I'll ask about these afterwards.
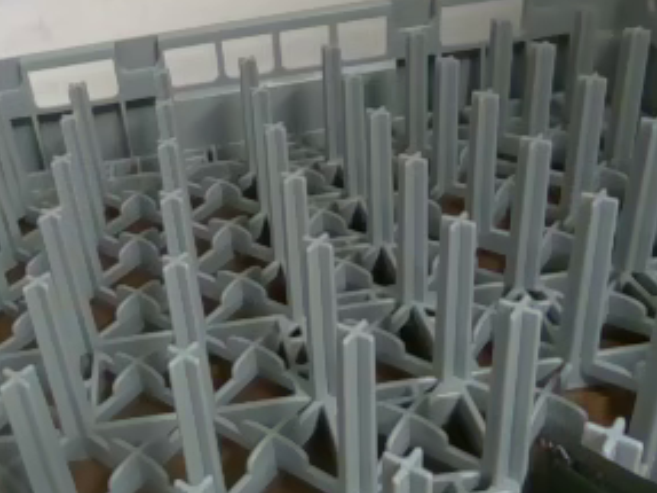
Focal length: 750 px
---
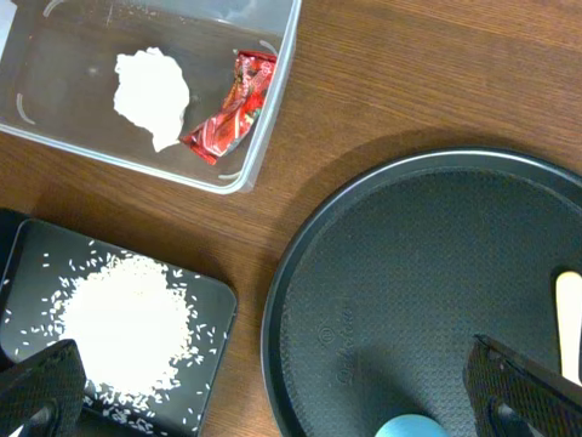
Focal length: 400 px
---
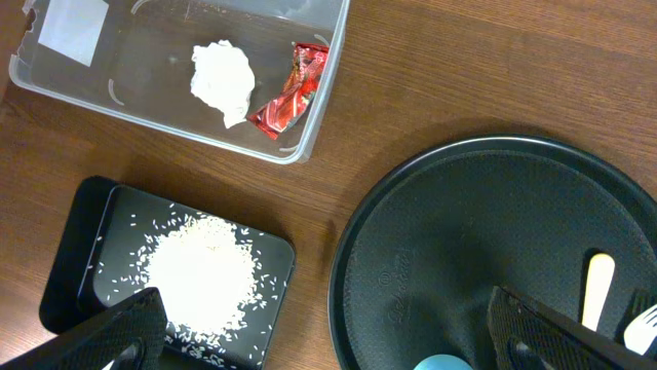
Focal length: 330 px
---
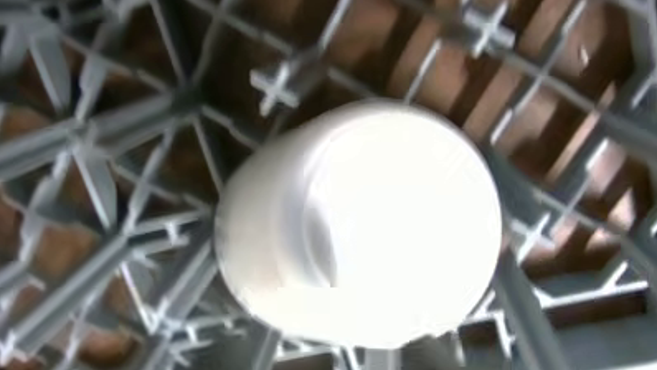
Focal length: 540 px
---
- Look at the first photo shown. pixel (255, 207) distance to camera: 0.458 metres.
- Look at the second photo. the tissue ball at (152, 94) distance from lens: 0.384 metres.
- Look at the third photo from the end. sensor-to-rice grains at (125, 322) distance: 0.395 metres.
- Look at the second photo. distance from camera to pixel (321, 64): 0.402 metres.
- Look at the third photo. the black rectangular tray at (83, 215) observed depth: 0.400 metres.
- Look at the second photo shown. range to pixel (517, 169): 0.366 metres.
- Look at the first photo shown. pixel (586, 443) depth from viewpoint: 0.303 metres.
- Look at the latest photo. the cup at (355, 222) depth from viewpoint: 0.126 metres.
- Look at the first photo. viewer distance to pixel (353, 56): 0.556 metres.
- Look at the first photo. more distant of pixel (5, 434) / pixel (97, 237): Pixel (97, 237).
